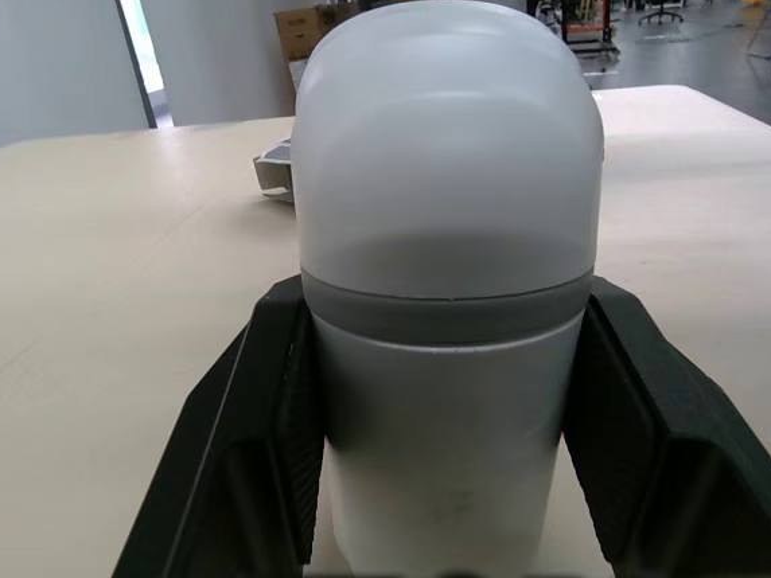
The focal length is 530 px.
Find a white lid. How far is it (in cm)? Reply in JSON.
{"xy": [448, 133], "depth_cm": 6.1}
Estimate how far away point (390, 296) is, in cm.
6.4
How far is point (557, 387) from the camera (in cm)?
7.4
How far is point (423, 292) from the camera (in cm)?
6.3
